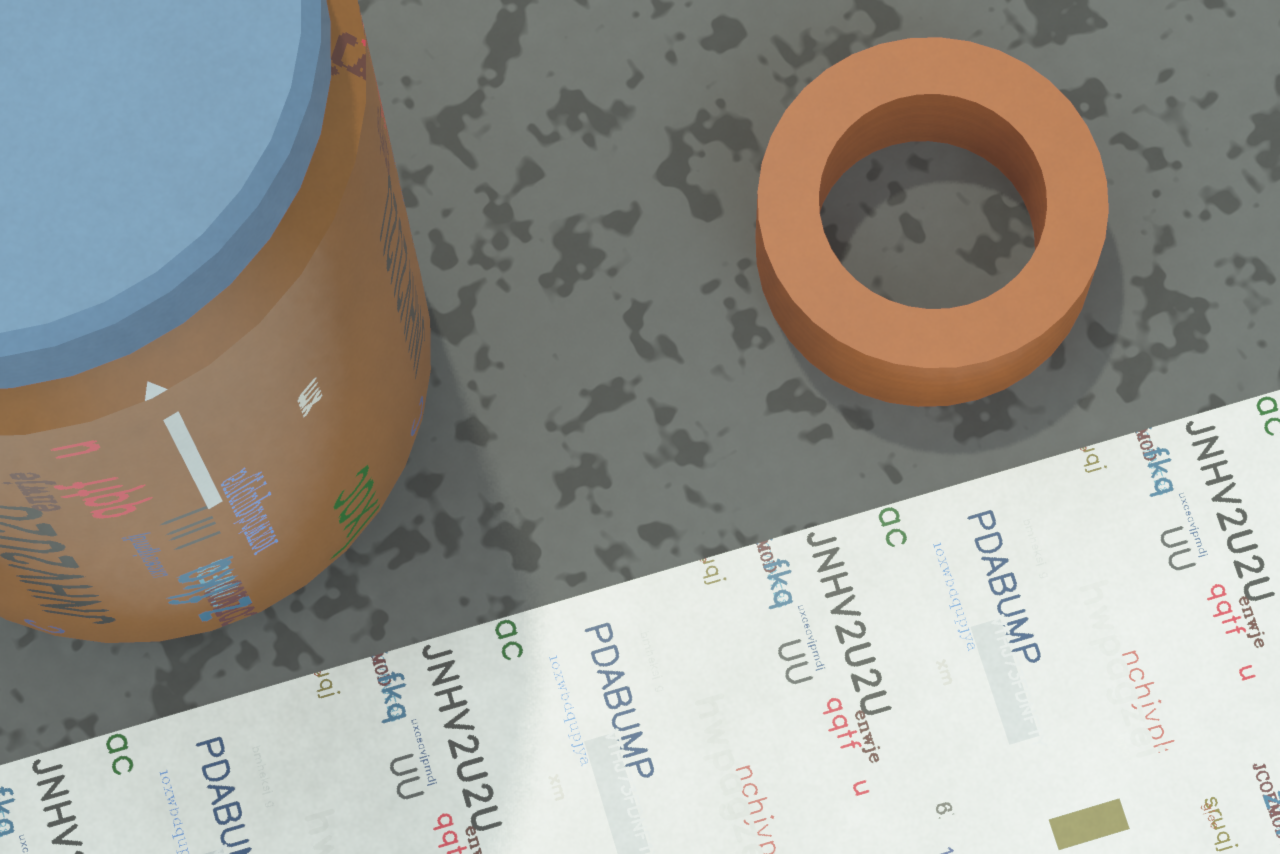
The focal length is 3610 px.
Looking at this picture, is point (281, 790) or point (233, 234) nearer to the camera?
point (233, 234)

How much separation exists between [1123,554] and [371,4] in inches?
5.41

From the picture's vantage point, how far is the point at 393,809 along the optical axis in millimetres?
503

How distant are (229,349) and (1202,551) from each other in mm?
166

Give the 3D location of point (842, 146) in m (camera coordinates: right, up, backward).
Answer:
(0.029, 0.040, -0.514)

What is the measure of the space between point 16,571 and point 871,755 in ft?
0.399

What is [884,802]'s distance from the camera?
0.502 meters

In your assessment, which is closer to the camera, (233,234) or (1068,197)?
(233,234)

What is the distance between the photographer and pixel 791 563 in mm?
511

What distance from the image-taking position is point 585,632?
50.9 cm

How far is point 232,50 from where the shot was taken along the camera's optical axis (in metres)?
0.394

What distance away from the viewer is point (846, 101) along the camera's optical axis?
0.511 meters

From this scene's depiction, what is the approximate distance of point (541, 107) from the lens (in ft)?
1.743

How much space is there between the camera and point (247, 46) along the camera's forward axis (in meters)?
0.394

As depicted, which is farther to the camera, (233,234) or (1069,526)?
(1069,526)

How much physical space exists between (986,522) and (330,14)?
0.144m

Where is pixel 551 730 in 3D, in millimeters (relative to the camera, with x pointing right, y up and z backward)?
(-12, -42, -505)

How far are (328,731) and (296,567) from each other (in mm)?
26

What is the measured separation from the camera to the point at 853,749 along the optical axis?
50.4 cm

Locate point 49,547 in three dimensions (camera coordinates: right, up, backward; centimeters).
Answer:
(-7.4, -1.5, -45.1)

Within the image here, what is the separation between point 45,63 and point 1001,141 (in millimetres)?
170
